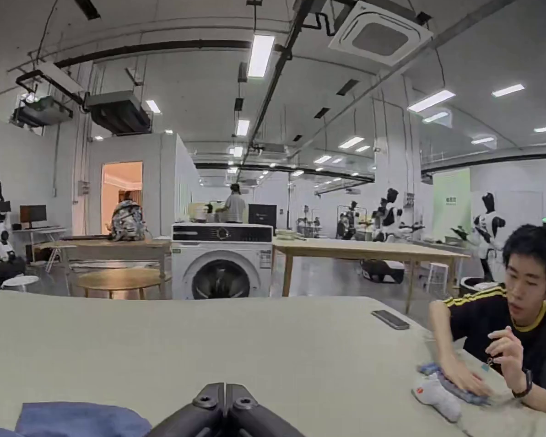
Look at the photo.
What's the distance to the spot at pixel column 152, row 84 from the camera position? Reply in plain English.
In this image, the depth of the spot at pixel column 152, row 84 is roughly 6831 mm.
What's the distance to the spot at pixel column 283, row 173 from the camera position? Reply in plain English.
In this image, the depth of the spot at pixel column 283, row 173 is roughly 8620 mm.
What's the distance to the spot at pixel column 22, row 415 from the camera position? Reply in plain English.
In this image, the depth of the spot at pixel column 22, row 415 is roughly 183 mm.
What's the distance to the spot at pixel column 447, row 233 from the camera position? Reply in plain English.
In this image, the depth of the spot at pixel column 447, row 233 is roughly 4311 mm.
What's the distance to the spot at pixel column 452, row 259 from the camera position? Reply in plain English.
In this image, the depth of the spot at pixel column 452, row 259 is roughly 1843 mm.
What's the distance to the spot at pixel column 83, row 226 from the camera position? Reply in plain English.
In this image, the depth of the spot at pixel column 83, row 226 is roughly 5293 mm.
